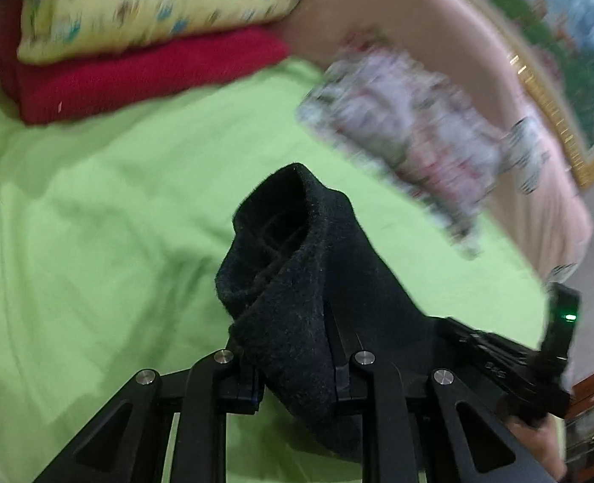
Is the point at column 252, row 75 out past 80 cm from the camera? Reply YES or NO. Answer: NO
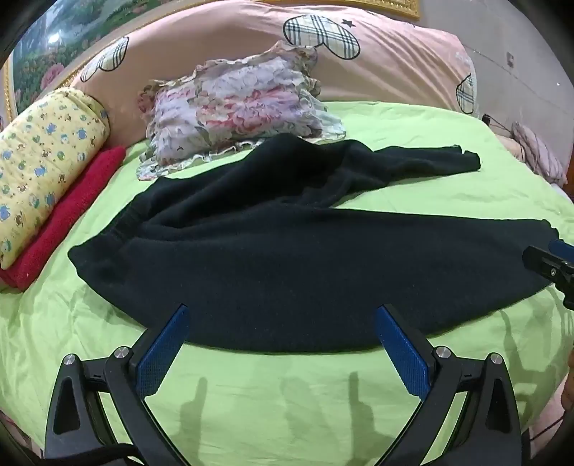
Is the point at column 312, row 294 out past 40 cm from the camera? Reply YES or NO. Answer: NO
